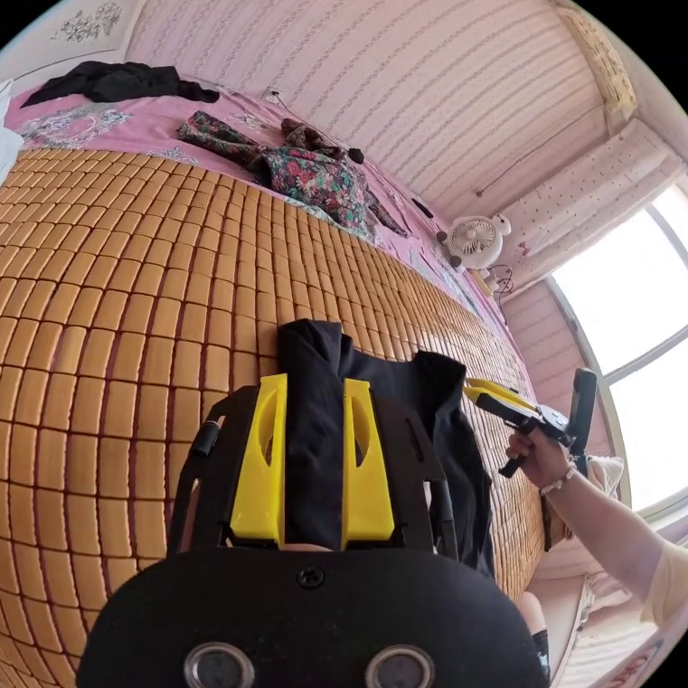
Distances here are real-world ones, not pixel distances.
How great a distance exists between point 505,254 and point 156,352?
2.01 meters

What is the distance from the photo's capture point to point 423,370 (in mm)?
378

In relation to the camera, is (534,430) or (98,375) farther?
(534,430)

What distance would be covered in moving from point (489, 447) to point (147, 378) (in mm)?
550

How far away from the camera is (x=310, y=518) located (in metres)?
0.14

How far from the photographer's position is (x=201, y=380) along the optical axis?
6.64 inches

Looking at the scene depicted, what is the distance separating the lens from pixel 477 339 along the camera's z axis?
27.47 inches

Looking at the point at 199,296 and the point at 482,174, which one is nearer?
the point at 199,296

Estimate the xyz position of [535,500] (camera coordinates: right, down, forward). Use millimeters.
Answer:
(575, 428, 528)

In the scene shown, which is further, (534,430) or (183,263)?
(534,430)

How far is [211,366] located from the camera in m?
0.18

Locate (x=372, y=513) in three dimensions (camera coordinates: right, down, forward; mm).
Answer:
(9, 46, 60)

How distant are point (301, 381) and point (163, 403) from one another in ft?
0.35

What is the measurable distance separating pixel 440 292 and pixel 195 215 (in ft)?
1.93

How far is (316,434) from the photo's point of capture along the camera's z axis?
18.5 centimetres

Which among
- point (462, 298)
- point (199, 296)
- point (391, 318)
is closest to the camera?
point (199, 296)

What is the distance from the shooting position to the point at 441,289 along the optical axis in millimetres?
679

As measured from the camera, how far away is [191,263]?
214 millimetres

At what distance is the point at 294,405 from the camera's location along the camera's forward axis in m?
0.19

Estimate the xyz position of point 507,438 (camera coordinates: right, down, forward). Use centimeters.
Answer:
(41.5, 22.0, 53.5)

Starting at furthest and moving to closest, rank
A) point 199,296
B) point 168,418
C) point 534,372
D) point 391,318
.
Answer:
point 534,372, point 391,318, point 199,296, point 168,418

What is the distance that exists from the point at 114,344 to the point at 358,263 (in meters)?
0.38

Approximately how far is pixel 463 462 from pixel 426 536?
33.7cm
